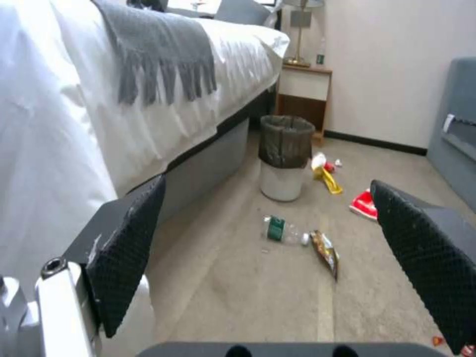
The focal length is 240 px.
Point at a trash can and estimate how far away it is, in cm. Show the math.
Position in the image: (286, 134)
Edges: (259, 156), (308, 159)
Span in pixels = sqrt((308 - 259)^2 + (159 - 156)^2) = 49 px
Physical span ≈ 21.5 cm
Distance = focal length * physical span / span in pixels = 240 * 21.5 / 49 = 105.3 cm
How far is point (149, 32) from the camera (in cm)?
56.8
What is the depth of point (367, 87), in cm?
188.9
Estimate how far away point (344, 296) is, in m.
0.69
